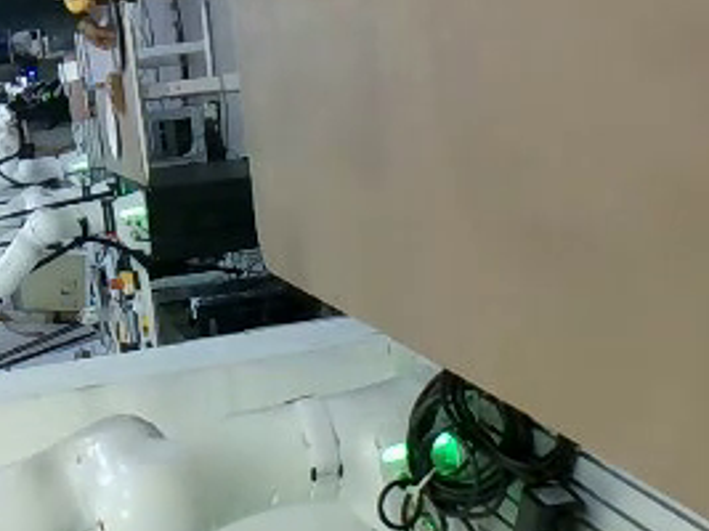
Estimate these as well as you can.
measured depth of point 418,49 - 26.3 inches.
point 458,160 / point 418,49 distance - 3.5 inches.
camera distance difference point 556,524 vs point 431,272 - 4.2 inches.
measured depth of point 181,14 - 205.9 inches.
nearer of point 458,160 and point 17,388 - Point 458,160.
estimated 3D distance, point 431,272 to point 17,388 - 54.8 inches.
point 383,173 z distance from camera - 30.2 inches.
